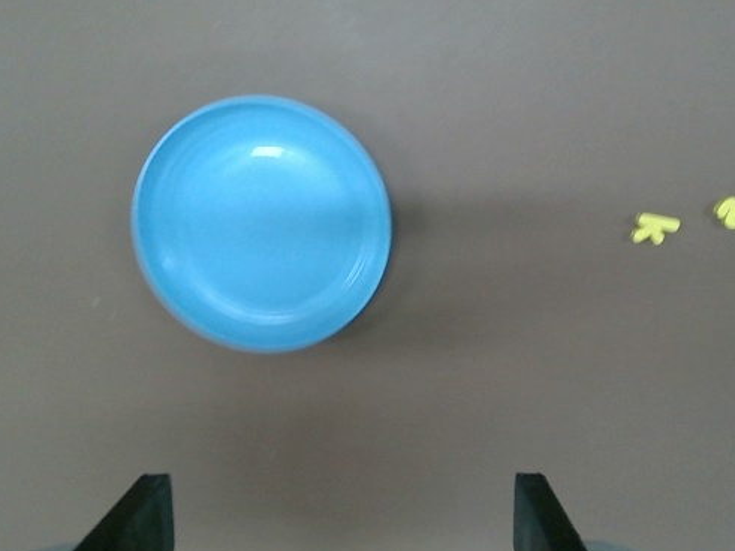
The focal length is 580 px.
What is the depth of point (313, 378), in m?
0.502
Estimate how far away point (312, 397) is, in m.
0.507
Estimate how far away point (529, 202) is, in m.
0.461
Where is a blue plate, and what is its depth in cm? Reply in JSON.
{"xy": [262, 208], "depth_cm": 45.7}
